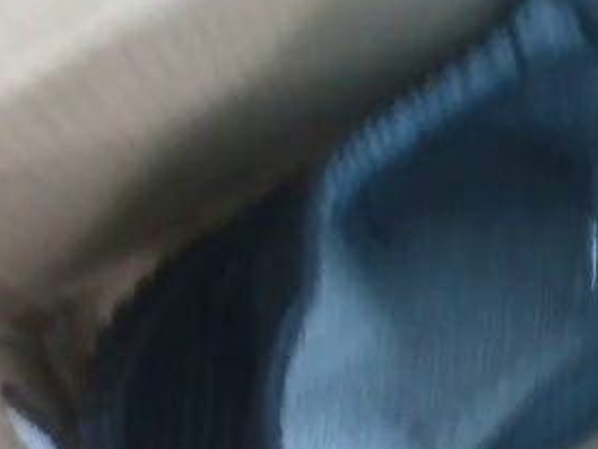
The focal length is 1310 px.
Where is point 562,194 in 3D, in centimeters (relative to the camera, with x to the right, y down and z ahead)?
(4.8, -0.6, 23.6)

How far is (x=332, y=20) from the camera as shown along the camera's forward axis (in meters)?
0.25

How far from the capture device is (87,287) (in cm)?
30.7

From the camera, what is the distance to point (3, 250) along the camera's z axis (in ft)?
0.85

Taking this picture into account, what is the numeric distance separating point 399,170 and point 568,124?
0.104 ft

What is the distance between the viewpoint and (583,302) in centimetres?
23.5

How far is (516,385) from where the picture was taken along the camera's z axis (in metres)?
0.24

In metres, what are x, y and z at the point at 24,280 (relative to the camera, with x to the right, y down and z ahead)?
(-0.057, 0.012, 0.279)

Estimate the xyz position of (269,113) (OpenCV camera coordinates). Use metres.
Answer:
(-0.006, -0.023, 0.274)

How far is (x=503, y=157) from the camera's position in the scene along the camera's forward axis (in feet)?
0.78

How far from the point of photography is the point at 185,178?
0.917ft

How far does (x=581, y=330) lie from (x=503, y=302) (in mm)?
15

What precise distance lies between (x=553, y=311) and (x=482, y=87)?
4.2 centimetres

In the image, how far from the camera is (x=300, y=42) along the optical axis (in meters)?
0.25

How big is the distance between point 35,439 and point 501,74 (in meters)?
0.11

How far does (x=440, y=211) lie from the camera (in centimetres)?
23.8
